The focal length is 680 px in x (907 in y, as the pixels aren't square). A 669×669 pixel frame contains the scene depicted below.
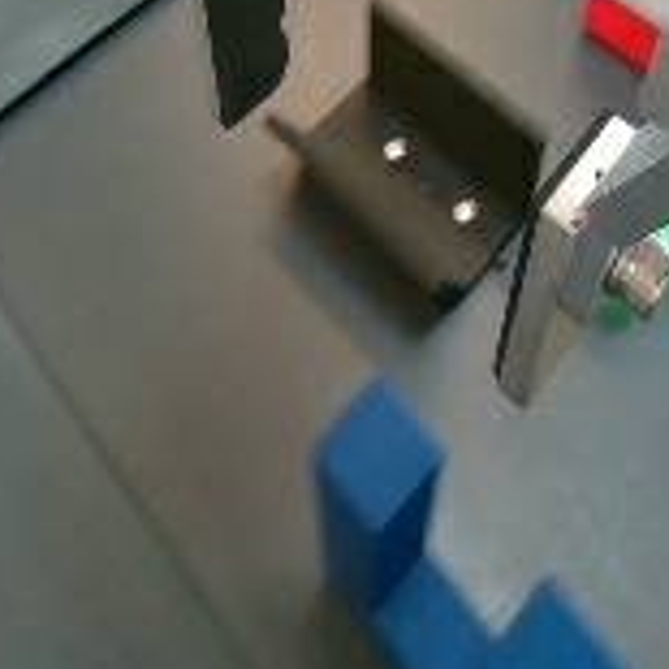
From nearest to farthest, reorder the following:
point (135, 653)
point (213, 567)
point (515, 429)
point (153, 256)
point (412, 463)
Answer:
point (412, 463) < point (135, 653) < point (213, 567) < point (515, 429) < point (153, 256)

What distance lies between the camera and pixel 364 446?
0.211 m

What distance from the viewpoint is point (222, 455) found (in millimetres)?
322

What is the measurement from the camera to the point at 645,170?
0.097 meters

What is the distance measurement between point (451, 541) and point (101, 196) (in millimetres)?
245

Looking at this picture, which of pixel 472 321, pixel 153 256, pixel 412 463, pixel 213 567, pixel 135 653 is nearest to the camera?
pixel 412 463

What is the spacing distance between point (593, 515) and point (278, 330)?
166 mm

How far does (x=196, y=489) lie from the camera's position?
0.315m

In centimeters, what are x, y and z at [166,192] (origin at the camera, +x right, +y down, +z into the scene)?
(-9.7, -6.2, 39.1)

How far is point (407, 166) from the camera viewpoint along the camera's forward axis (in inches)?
15.11

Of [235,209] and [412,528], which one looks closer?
[412,528]

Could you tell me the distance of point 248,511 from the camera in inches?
12.18

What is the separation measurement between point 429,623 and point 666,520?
0.126 m

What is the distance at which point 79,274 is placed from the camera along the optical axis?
36.8cm

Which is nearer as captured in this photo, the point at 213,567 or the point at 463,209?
the point at 213,567

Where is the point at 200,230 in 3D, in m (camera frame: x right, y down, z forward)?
(-0.075, -0.043, 0.378)

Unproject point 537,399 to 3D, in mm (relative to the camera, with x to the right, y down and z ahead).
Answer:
(99, 24, 328)

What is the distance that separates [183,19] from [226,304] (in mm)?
181

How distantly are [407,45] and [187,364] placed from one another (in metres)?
0.177

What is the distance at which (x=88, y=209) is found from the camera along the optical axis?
15.22 inches

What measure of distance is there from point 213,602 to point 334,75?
25.4 centimetres

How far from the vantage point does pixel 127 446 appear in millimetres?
325

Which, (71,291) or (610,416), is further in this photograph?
(71,291)
